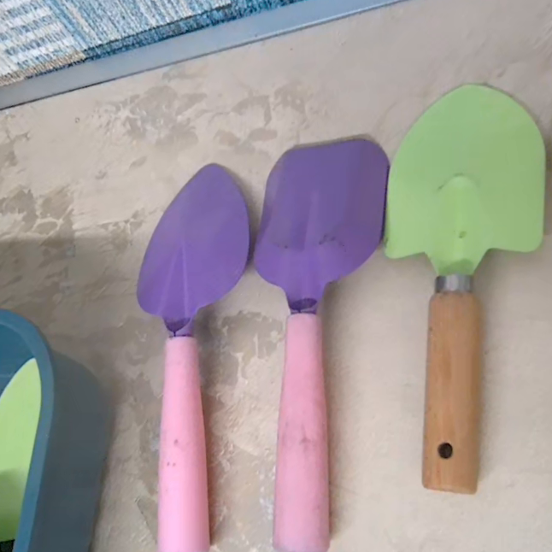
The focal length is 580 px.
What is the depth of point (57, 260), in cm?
38.9
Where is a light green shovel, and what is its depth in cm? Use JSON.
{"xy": [468, 165], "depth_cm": 27.8}
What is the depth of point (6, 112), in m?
0.461
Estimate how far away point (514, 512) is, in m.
0.240
